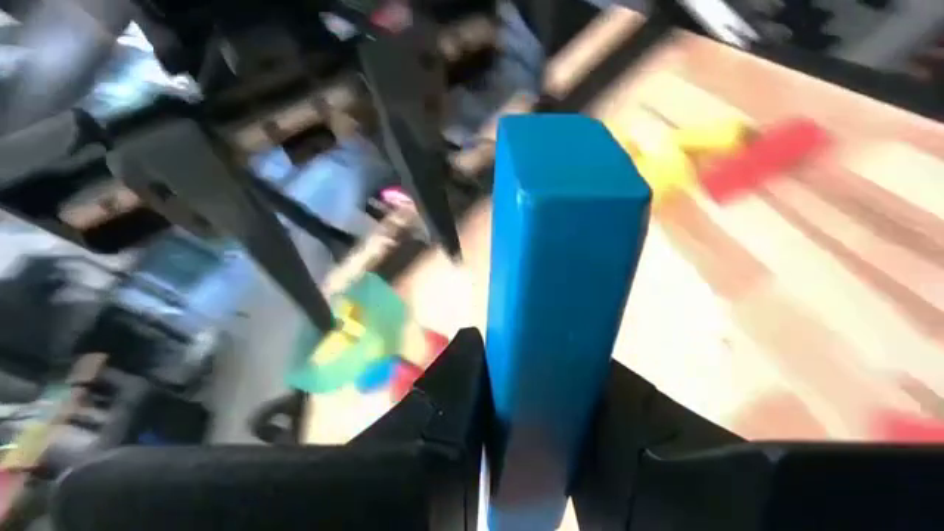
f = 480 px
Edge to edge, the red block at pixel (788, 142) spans 0.04 m.
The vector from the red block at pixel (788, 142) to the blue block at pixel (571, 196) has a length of 0.41 m.
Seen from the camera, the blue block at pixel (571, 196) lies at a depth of 0.05 m.
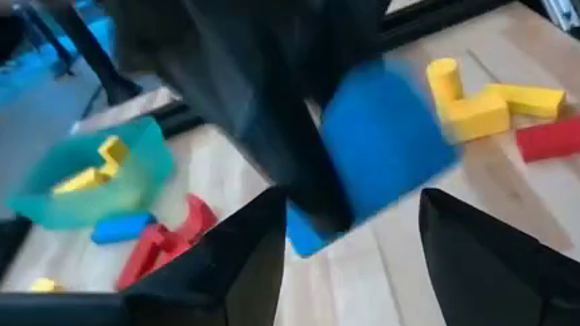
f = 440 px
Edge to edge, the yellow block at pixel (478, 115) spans 0.05 m.
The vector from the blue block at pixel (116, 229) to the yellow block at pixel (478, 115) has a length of 0.40 m.
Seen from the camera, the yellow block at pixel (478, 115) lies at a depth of 0.40 m.
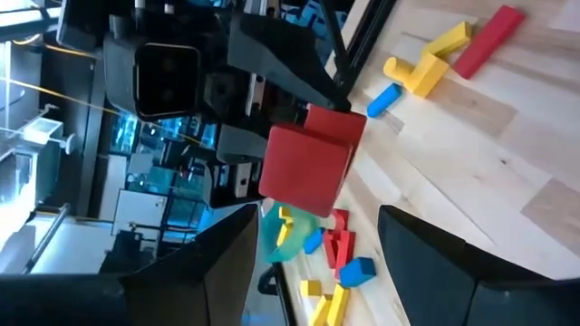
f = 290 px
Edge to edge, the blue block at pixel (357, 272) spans 0.04 m.
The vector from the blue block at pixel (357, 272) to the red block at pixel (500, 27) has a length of 0.39 m.
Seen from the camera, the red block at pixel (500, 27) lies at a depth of 0.36 m.
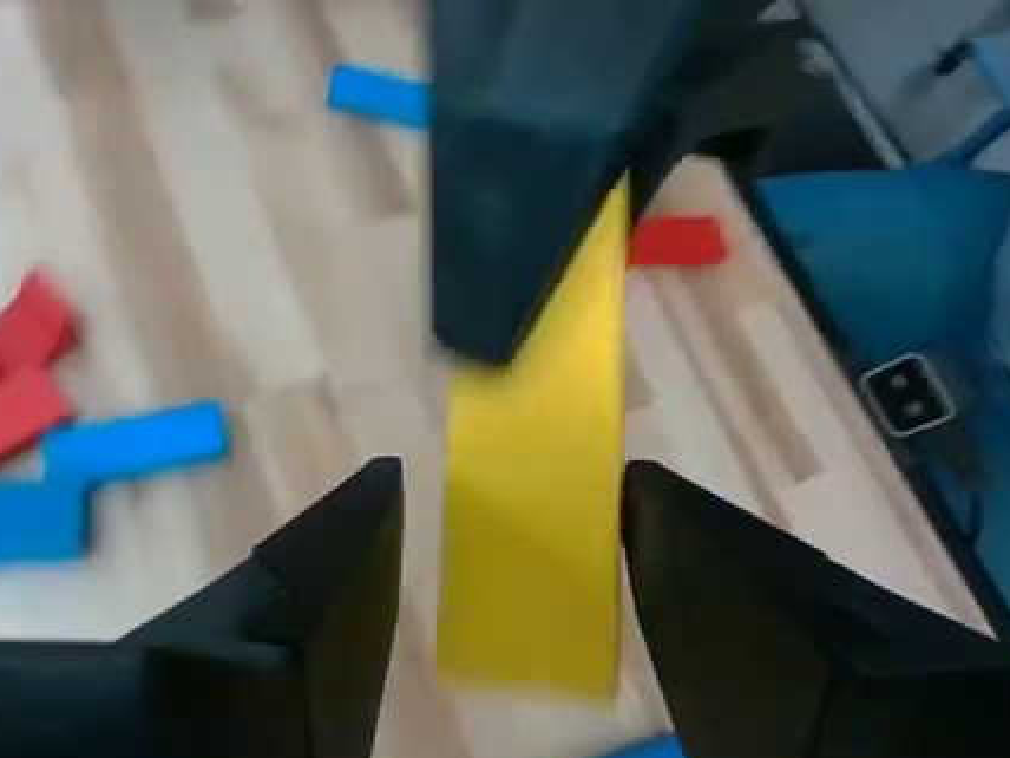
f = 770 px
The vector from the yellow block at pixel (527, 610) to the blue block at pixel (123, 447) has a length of 0.27 m.
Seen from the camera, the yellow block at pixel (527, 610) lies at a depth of 0.10 m.
